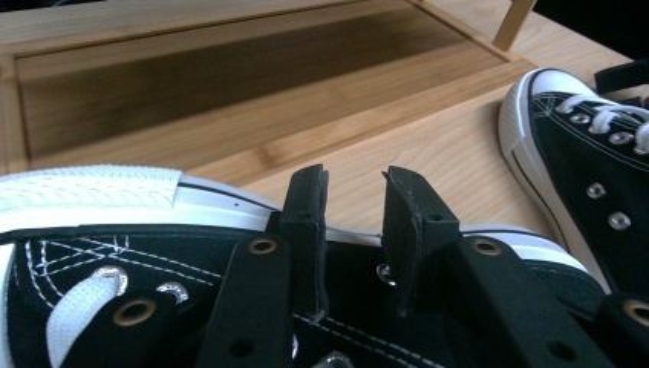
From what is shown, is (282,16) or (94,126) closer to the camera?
(94,126)

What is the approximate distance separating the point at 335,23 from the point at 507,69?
19.0cm

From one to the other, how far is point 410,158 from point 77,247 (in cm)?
21.5

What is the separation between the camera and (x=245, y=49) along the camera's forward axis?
1.055ft

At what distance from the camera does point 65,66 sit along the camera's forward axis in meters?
0.276

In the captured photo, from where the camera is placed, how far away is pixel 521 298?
0.059 meters

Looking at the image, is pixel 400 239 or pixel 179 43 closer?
pixel 400 239

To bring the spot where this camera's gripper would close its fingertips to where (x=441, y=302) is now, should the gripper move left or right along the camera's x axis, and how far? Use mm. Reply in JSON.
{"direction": "right", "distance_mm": 19}

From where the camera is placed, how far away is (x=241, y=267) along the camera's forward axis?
67mm

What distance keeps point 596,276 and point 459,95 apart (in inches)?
7.23

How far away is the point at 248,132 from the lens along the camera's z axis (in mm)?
250

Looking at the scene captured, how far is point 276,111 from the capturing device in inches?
10.56

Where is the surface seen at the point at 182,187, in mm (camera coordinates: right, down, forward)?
(-50, 1, 116)

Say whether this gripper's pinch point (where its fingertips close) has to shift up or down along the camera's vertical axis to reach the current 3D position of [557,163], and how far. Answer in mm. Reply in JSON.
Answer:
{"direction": "up", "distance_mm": 21}

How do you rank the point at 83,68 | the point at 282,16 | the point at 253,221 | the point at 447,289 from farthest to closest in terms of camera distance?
the point at 282,16
the point at 83,68
the point at 253,221
the point at 447,289

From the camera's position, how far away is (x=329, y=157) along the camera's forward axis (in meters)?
0.247

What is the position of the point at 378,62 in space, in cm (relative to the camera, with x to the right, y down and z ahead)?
(5.4, -12.2, 33.3)

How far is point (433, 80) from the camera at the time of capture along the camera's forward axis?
32.0cm

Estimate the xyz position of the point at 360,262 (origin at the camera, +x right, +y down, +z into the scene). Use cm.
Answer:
(1.1, 2.5, 10.5)

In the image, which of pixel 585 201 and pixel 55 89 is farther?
pixel 55 89

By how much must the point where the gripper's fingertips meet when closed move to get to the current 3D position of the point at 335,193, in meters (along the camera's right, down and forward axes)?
(-0.002, -0.001, 0.111)

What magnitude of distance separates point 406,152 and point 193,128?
0.162 metres

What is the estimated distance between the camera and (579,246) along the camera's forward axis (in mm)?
190

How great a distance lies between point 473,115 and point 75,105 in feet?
1.070

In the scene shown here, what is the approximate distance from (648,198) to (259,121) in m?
0.239

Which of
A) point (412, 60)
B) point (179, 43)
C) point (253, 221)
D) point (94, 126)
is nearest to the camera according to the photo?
point (253, 221)

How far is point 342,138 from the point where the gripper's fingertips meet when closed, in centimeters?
14.0
